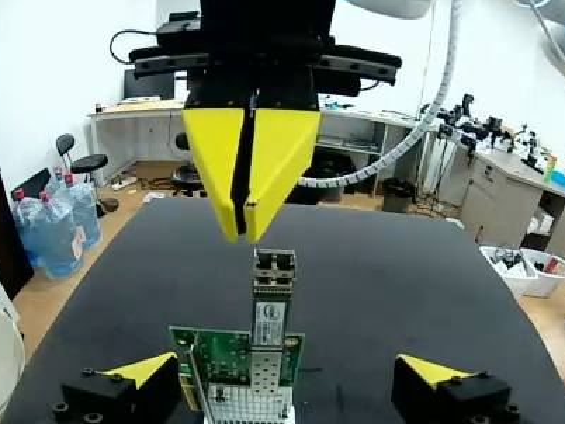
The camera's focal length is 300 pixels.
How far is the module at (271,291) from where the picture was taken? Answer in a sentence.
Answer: The z-distance from the camera to the module at (271,291) is 4.6 inches.
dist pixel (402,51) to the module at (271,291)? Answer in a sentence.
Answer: In the real scene, pixel (402,51) and the module at (271,291) are separated by 117.7 inches, point to point.
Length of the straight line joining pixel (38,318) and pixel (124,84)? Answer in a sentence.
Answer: Pixel (124,84) lies at a distance from pixel (38,318) of about 98.4 inches.
